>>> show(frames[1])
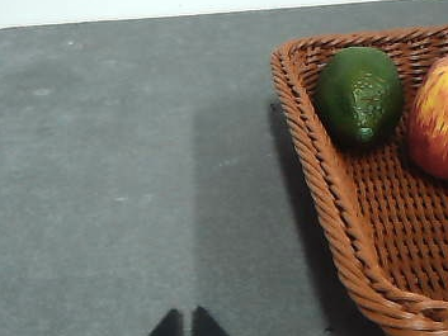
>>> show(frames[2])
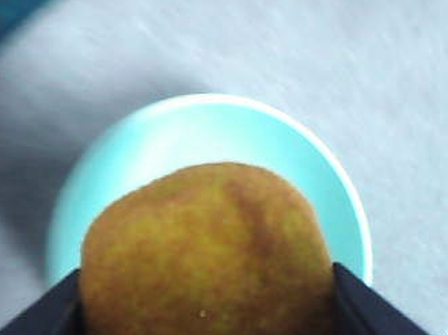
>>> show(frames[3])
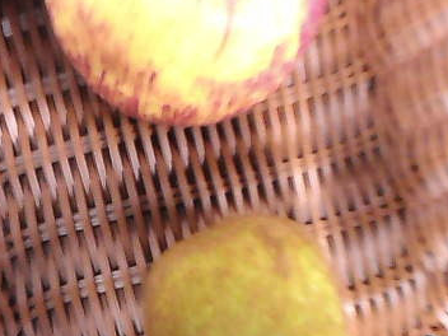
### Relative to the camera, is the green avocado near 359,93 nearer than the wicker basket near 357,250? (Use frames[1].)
no

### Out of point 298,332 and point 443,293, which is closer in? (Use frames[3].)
point 298,332

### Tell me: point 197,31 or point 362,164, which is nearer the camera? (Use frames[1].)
point 362,164

